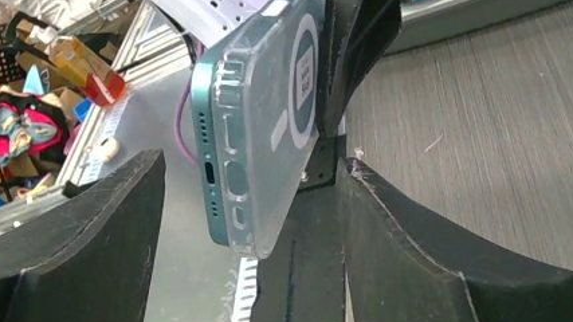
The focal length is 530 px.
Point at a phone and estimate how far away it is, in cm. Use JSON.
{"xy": [254, 79], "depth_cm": 15.2}
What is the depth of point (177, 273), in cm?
63.0
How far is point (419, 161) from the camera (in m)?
0.539
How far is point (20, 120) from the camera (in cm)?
283.9
